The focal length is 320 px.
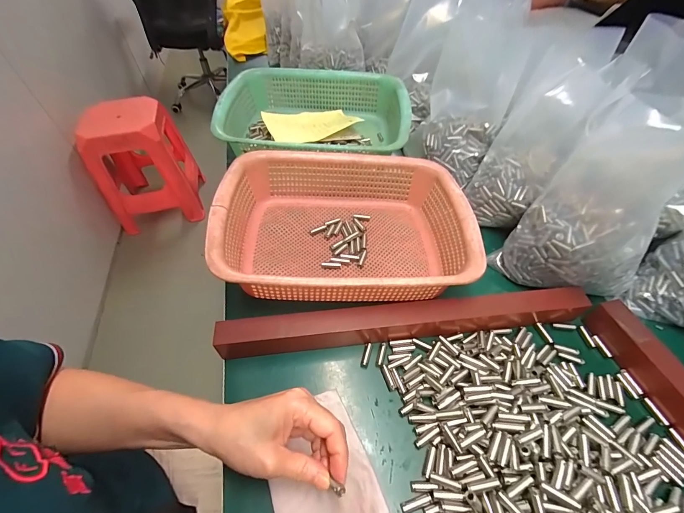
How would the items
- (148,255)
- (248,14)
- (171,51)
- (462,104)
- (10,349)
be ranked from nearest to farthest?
(10,349) < (462,104) < (248,14) < (148,255) < (171,51)

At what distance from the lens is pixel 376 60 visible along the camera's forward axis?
0.642m

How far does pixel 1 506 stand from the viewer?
0.155 m

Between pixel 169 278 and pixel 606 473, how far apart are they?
5.219 feet

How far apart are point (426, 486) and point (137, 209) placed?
4.929 ft

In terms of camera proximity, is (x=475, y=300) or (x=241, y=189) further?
(x=241, y=189)

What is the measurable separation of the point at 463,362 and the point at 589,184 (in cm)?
26.6

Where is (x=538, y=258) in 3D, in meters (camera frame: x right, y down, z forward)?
(0.225, 0.002, 0.363)

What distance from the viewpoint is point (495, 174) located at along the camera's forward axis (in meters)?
0.426

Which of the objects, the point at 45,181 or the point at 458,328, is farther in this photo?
the point at 45,181

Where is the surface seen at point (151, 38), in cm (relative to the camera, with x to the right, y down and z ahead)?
(-101.7, -116.5, 169.7)

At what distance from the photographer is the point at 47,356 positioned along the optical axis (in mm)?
280

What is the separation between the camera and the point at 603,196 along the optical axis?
386mm

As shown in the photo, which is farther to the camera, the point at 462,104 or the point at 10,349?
the point at 462,104

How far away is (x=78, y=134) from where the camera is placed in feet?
3.701

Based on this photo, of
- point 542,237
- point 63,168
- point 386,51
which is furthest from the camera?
point 63,168

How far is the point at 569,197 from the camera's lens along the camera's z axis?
0.396m

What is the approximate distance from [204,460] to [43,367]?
0.219 metres

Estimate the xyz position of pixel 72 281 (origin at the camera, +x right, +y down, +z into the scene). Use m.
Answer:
(-1.182, 0.109, 1.391)

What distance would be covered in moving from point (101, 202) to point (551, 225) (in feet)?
5.192

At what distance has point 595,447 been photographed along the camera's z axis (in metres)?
0.274

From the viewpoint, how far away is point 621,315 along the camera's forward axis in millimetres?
333

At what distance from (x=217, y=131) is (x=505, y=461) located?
501mm
